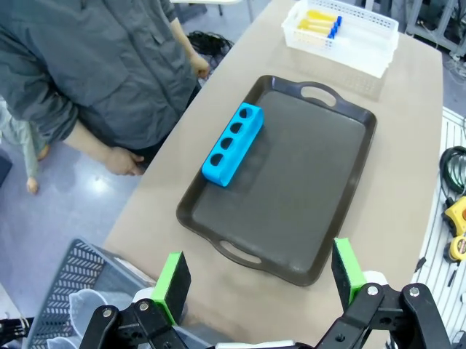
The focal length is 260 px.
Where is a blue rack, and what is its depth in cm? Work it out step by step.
Location: (222, 163)
Opposite edges: (211, 181), (255, 106)
Size in pixels = sqrt((255 - 211)^2 + (181 - 106)^2) = 87 px
True size: about 17.3 cm
Depth = focal length * true size / size in pixels = 260 * 17.3 / 87 = 51.7 cm
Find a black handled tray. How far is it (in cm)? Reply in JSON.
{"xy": [280, 210], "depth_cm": 48.8}
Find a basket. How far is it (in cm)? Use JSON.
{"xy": [365, 43], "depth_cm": 62.0}
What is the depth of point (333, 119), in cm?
54.6
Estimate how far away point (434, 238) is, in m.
0.528
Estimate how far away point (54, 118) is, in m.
0.504
